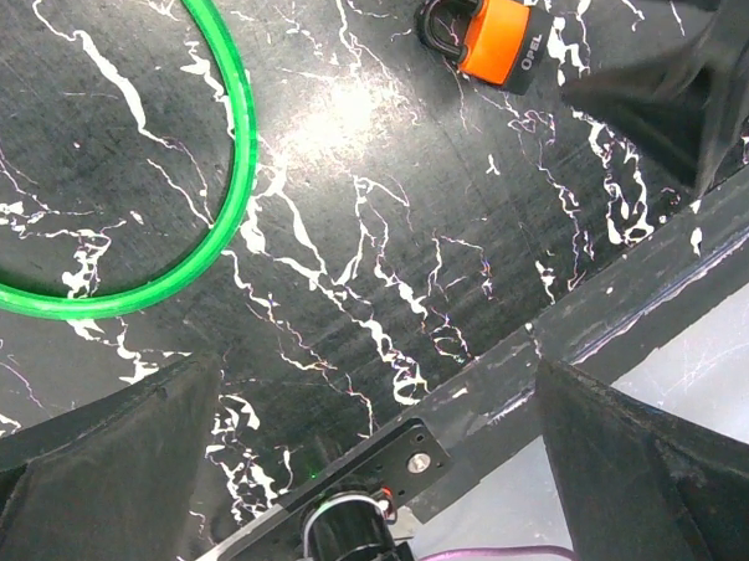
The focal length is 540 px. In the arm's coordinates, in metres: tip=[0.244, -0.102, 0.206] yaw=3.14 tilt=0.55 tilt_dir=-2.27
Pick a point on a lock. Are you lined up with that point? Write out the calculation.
Lock: pixel (499, 51)
Where the gripper would land: (257, 195)
Offset right in the picture ~ 0.137 m
Offset up in the picture ~ 0.075 m
Picture right, in the arm's axes = (cos(yaw), sin(yaw)) = (cos(3.14), sin(3.14)) = (-1.000, 0.002)
Picture up, in the arm's axes = (-sin(yaw), cos(yaw)) = (-0.002, -1.000)
Move = offset right * picture right + offset up * picture up = 0.137 * (-1.000, 0.002) + 0.075 * (-0.002, -1.000) = (-0.137, -0.075) m
New position = tip + move = (0.244, -0.102) + (-0.137, -0.075) = (0.107, -0.177) m
Length of the move = sqrt((-0.137)**2 + (-0.075)**2) = 0.156 m
Lined up (within 0.02 m)? 0.156 >= 0.02, so no
